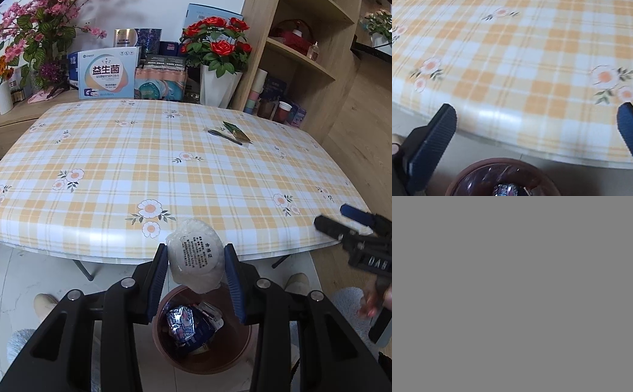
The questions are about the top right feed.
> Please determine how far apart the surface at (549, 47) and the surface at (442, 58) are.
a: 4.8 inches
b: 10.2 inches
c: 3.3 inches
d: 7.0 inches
d
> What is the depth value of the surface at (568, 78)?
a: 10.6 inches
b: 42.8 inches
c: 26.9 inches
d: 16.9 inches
a
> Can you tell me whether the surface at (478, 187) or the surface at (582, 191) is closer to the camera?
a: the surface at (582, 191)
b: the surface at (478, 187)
b
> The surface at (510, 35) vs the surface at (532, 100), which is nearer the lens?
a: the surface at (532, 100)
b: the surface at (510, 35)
a
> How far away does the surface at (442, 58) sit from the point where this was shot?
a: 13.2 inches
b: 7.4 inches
a
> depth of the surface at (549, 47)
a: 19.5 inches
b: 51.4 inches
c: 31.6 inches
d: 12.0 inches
d
